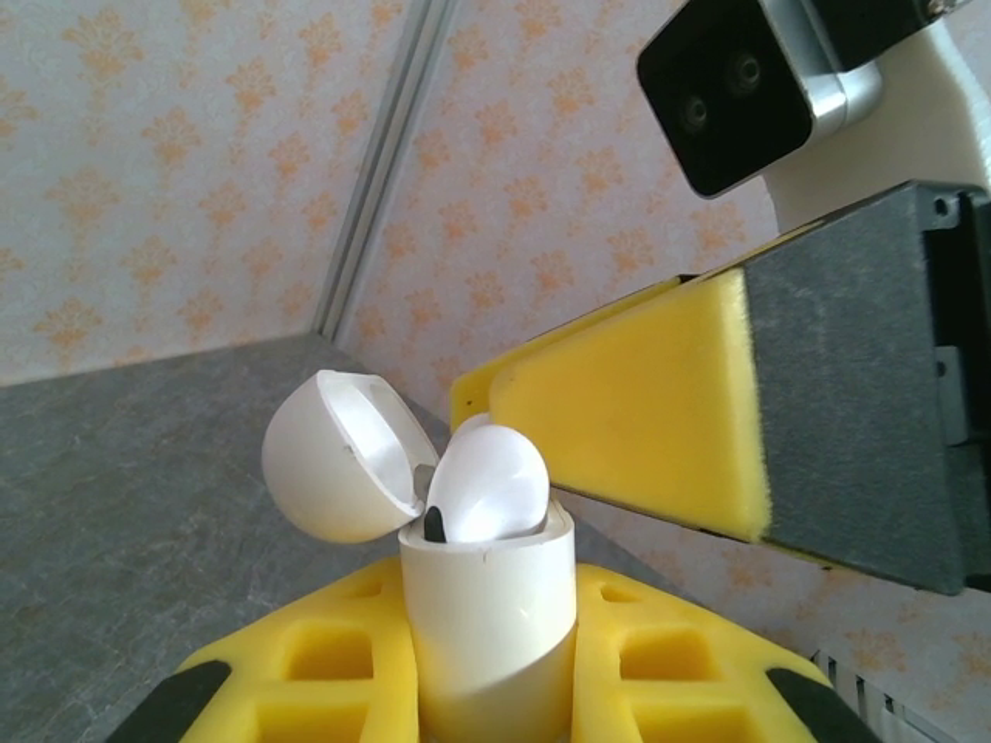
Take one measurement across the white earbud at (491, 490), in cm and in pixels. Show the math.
Real size ≈ 1.4 cm
Edge pixels: (438, 464), (543, 516)
Size in the image = √((543 − 438)² + (516 − 464)²) = 117 px
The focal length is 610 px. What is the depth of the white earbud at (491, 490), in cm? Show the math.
Depth = focal length × real size ÷ size in the image = 610 × 1.4 ÷ 117 = 7.3 cm
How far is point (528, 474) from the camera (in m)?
0.07
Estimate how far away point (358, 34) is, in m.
0.67
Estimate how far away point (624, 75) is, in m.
0.64
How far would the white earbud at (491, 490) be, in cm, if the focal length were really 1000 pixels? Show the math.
Depth = focal length × real size ÷ size in the image = 1000 × 1.4 ÷ 117 = 12.0 cm
